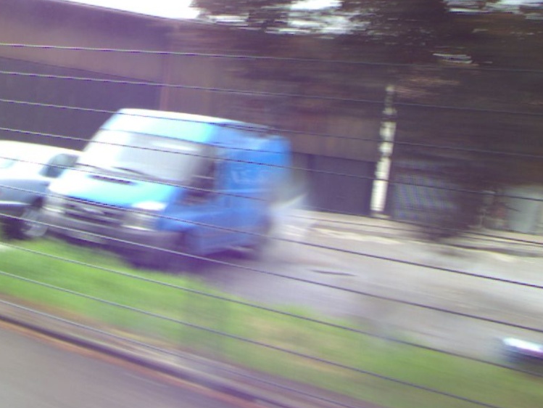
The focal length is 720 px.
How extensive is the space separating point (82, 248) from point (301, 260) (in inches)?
220

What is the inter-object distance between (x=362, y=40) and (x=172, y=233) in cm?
503

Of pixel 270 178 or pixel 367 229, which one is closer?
pixel 270 178

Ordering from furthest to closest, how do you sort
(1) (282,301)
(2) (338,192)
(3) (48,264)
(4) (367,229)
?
(2) (338,192), (4) (367,229), (1) (282,301), (3) (48,264)

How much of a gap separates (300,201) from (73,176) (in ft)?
61.7

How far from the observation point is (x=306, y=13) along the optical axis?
614 centimetres

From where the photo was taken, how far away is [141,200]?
926 centimetres

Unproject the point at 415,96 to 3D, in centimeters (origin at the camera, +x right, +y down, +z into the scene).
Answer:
(99, -74, 527)

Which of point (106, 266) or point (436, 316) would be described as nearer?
point (106, 266)

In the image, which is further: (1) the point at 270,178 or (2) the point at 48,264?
(1) the point at 270,178

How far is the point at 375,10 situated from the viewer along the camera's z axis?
4.85 m

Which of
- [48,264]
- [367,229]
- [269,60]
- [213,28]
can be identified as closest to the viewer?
[213,28]

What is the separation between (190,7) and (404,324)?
17.5 ft

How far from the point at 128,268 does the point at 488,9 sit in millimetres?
5195

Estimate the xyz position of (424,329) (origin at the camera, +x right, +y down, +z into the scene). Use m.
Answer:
(1.81, 1.46, 9.37)

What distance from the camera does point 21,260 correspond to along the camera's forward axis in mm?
7275

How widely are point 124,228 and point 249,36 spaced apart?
12.8 feet

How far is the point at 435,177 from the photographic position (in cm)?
545

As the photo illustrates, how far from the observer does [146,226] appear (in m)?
9.12

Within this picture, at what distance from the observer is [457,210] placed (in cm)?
563

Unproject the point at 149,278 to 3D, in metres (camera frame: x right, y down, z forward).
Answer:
(-1.41, 0.82, 8.16)

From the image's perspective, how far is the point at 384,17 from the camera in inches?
186

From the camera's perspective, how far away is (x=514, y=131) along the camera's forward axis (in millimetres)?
4603
